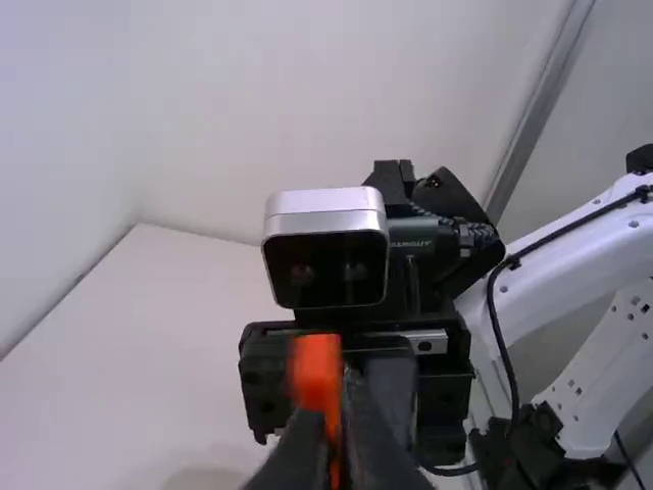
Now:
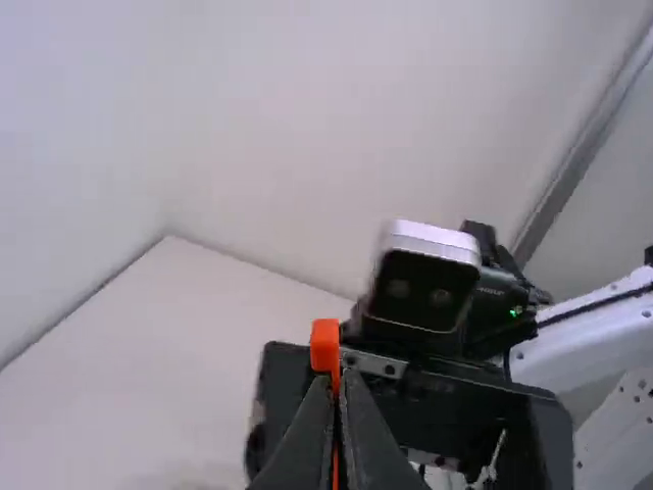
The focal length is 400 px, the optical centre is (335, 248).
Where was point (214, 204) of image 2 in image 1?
[180, 185]
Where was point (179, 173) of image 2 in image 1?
[136, 156]
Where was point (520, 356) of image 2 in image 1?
[504, 289]
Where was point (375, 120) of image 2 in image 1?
[333, 70]
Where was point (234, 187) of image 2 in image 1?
[196, 163]
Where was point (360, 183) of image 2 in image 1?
[327, 140]
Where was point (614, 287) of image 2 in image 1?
[598, 201]
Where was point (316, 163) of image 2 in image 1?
[279, 126]
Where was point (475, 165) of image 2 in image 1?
[444, 105]
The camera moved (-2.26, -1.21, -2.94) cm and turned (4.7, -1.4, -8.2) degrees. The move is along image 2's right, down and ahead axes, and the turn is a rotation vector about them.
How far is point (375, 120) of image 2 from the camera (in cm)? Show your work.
In image 1: (333, 70)
Lens distortion: small
Without the rotation = (333, 70) rotated by (-4.7, 1.4, 8.2) degrees = (365, 110)
Parallax in x = 365 − 375 = -10 px
Pixels from centre = 365 − 335 = 30 px
Depth = (focal length × move right − pixels from centre × move ahead) / parallax = (400 × (-2.26) − 30 × (-2.94)) / (-10) = (-904 − (-88.2)) / (-10) = -815.8 / (-10) = 81.6 cm
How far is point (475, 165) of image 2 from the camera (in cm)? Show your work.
In image 1: (444, 105)
Lens distortion: small
Without the rotation = (444, 105) rotated by (-4.7, 1.4, 8.2) degrees = (469, 157)
Parallax in y = 157 − 165 = -8 px, too small to triangulate
Depth ≈ 83.6 cm
